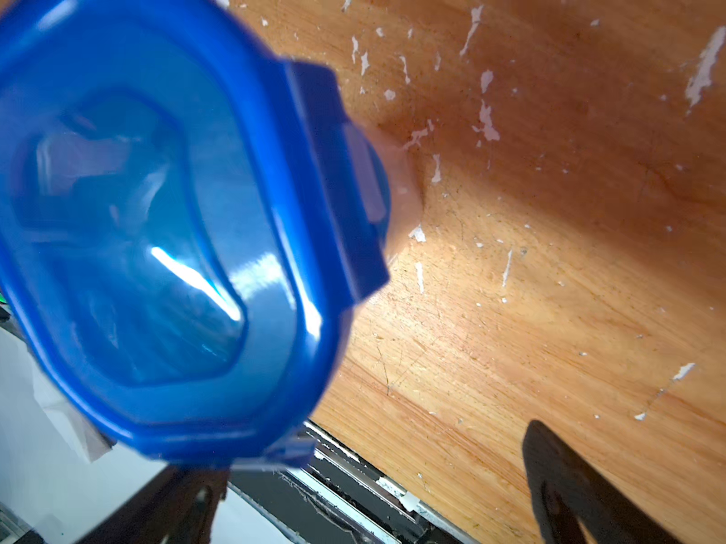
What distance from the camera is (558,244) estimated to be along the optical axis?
161 millimetres

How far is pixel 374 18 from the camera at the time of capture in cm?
16.2

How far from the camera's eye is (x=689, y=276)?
0.477ft

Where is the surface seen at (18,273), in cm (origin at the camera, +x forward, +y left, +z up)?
(8.0, 8.5, 0.0)

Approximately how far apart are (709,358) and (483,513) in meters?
0.170

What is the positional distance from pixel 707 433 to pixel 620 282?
95mm

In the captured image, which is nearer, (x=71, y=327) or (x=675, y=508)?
(x=71, y=327)

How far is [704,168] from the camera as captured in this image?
0.436ft

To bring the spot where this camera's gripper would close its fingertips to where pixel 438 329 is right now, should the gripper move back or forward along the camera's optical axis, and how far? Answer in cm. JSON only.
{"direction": "forward", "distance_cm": 10.1}

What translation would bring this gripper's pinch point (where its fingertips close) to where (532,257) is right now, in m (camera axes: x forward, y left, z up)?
(0.071, -0.091, 0.056)

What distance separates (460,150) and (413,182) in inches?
1.21

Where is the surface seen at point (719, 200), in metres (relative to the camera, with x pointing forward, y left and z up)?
(0.134, -0.168, 0.031)

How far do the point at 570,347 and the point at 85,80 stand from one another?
0.222 m

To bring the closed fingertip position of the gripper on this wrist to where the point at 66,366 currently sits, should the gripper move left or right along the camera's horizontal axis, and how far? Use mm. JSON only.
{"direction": "left", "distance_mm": 79}

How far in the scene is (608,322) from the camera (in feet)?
0.534

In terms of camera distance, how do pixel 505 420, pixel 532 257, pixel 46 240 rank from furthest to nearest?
pixel 505 420 > pixel 532 257 > pixel 46 240

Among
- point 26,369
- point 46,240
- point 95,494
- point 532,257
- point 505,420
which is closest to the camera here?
point 46,240

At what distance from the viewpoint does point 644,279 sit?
15.2cm

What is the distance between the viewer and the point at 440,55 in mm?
157

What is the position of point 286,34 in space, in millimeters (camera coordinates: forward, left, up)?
(180, 44, 131)

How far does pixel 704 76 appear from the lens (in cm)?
12.5

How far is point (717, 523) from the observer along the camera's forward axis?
6.75 inches

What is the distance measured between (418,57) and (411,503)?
0.293 meters

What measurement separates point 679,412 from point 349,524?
0.254 meters

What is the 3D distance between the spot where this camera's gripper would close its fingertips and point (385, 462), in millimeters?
169

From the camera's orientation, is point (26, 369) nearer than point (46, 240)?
No

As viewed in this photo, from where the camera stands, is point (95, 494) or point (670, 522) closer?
point (670, 522)
